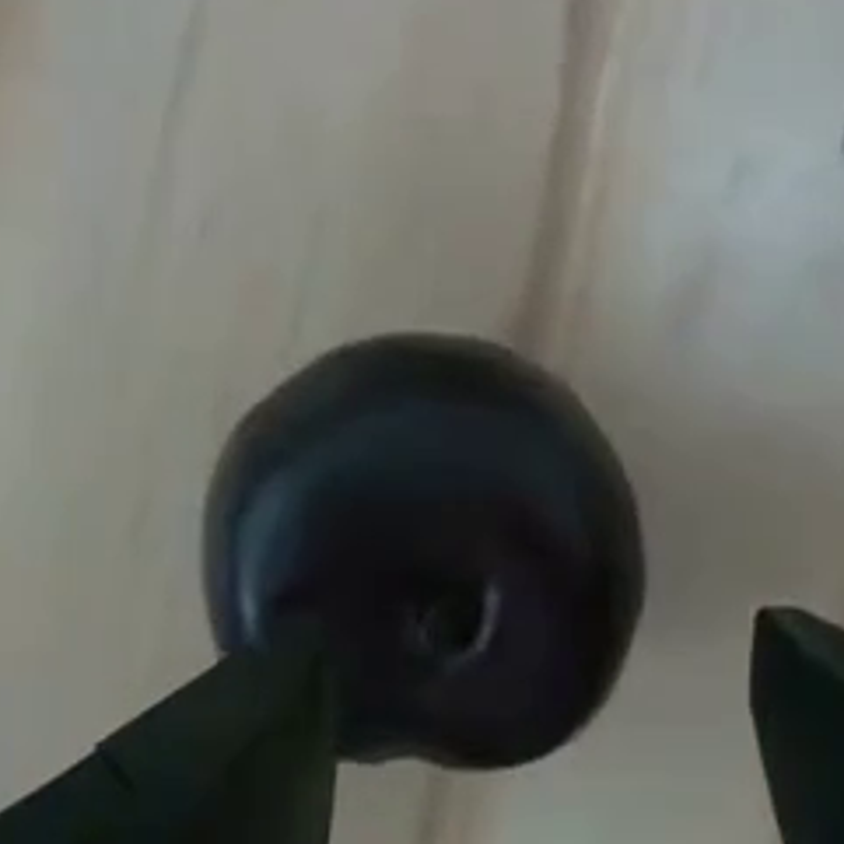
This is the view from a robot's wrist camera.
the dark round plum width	5 cm
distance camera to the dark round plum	13 cm
